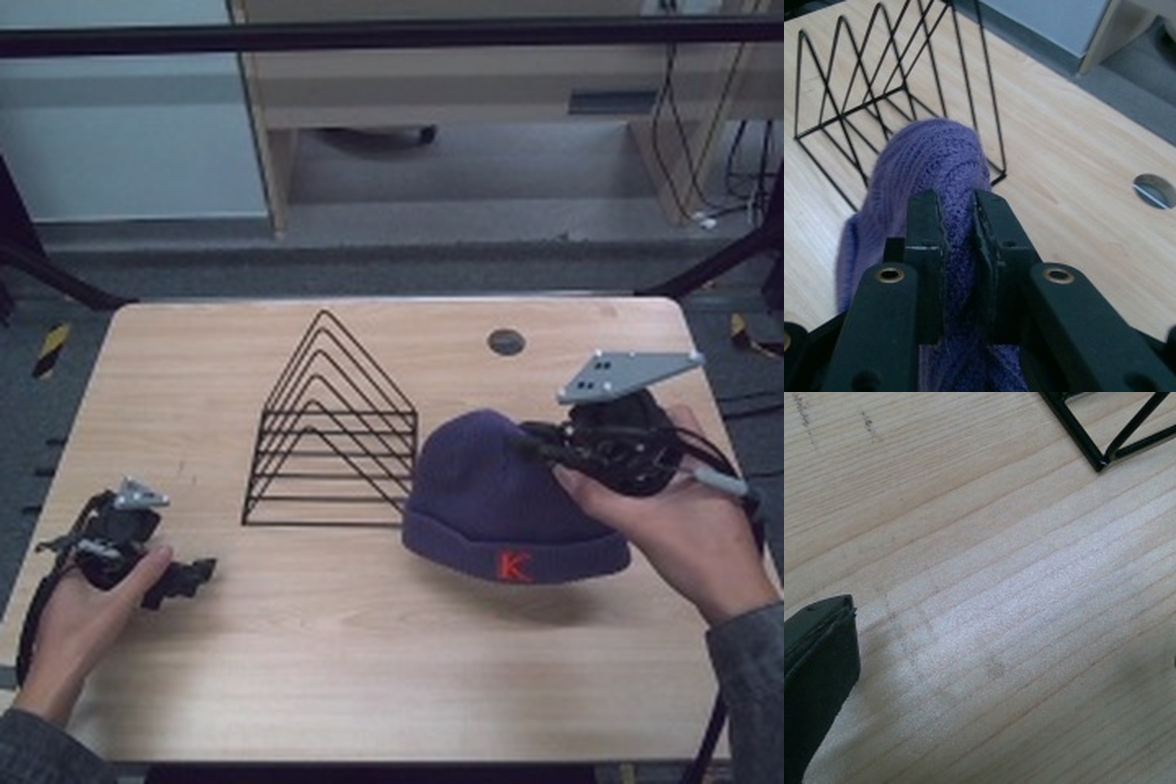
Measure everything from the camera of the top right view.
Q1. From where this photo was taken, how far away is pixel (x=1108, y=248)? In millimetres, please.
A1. 376

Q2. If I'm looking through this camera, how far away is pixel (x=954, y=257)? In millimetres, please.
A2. 94

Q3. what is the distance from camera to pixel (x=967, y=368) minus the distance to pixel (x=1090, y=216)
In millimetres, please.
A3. -306

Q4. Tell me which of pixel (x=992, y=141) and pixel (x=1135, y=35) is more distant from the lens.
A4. pixel (x=1135, y=35)

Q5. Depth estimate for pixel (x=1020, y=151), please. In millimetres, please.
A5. 433

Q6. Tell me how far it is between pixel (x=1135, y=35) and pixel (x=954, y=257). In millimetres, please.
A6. 1956

